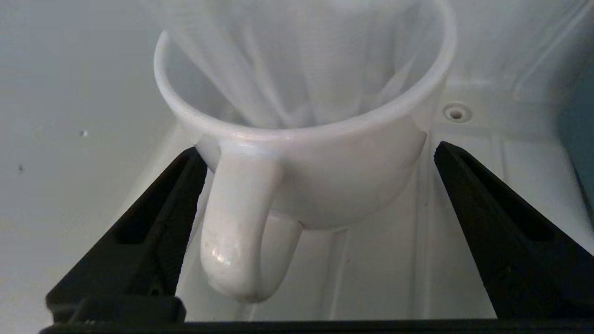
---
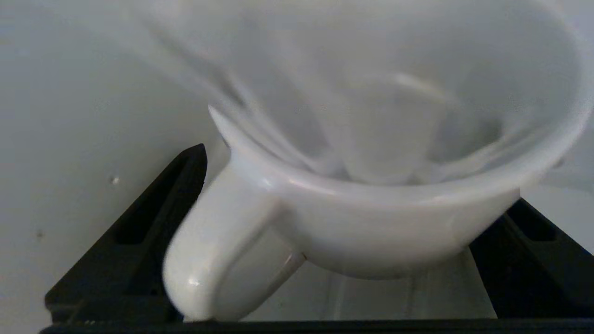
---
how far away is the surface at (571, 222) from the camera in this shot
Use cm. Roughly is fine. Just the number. 12
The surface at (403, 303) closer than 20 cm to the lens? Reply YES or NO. YES
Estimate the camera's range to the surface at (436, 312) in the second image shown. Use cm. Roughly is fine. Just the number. 11
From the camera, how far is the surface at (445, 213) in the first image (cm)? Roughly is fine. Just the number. 12
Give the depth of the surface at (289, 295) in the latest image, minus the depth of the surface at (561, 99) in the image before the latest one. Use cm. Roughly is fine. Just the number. -2
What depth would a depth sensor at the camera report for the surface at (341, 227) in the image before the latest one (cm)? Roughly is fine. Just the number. 12
